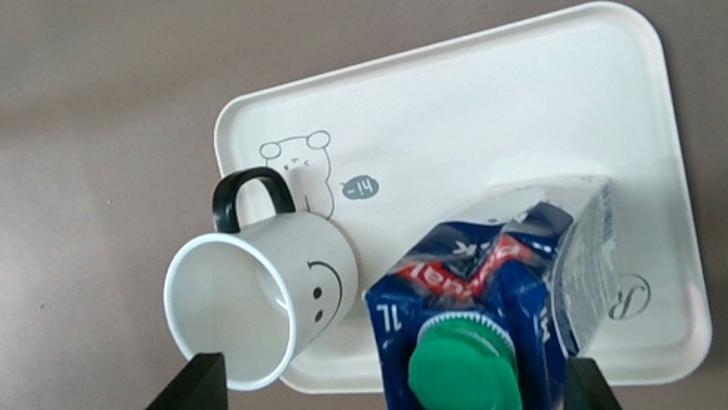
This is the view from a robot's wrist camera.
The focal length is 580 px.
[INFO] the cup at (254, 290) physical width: 12 cm
